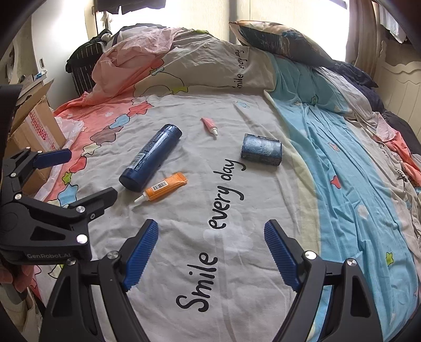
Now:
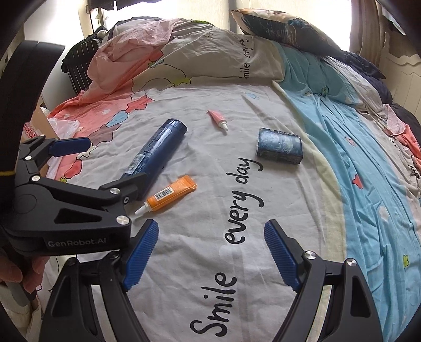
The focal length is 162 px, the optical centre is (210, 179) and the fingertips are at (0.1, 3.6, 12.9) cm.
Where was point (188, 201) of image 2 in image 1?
[180, 192]
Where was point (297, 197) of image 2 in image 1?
[275, 193]
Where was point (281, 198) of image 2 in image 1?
[260, 193]
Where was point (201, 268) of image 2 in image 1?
[188, 247]
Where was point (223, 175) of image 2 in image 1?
[210, 173]
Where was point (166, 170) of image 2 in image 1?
[162, 167]
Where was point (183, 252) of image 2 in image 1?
[173, 233]
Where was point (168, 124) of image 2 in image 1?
[165, 129]
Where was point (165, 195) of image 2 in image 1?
[160, 187]
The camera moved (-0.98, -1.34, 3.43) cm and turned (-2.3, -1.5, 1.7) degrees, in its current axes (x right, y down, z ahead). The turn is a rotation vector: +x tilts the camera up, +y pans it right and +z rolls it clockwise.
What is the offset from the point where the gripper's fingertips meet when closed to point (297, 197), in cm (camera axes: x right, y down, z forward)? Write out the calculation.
Match in image 1: (275, 193)
Lens distortion: too large to triangulate
Depth by eye ≈ 17.2 cm
Right of the camera ≈ 10.4 cm
Down from the camera ≈ 2.1 cm
From the fingertips = (right, down, depth) - fingertips = (10.4, 2.1, 17.2) - (0.1, 3.6, 12.9) = (10.3, -1.5, 4.3) cm
Between the fingers? no
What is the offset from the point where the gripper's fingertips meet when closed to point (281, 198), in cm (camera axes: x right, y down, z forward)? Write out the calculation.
Match in image 1: (260, 193)
Lens distortion: too large to triangulate
Depth by eye ≈ 17.3 cm
Right of the camera ≈ 8.2 cm
Down from the camera ≈ 2.2 cm
From the fingertips = (right, down, depth) - fingertips = (8.2, 2.2, 17.3) - (0.1, 3.6, 12.9) = (8.1, -1.4, 4.4) cm
Between the fingers? no
